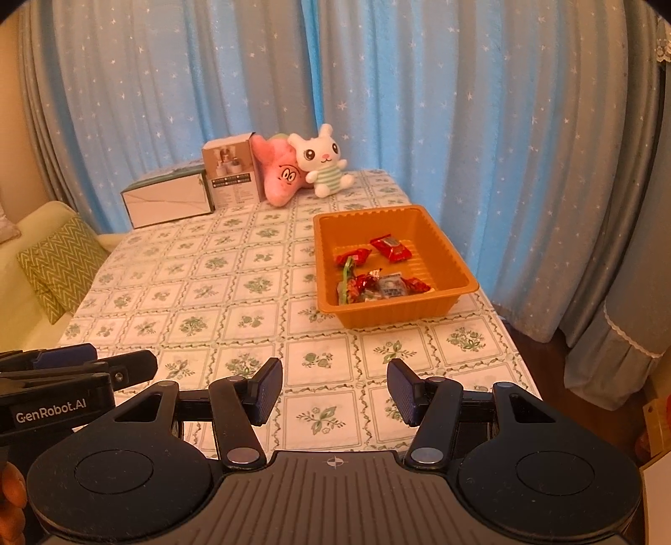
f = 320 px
**Question:** After spinning the image half a turn, is the green floral checked cloth at (217,294) on the right-hand side?
**Answer:** yes

**Question:** Pushing it away from the image centre, which direction does the green floral checked cloth at (217,294) go: left or right?
**Answer:** left

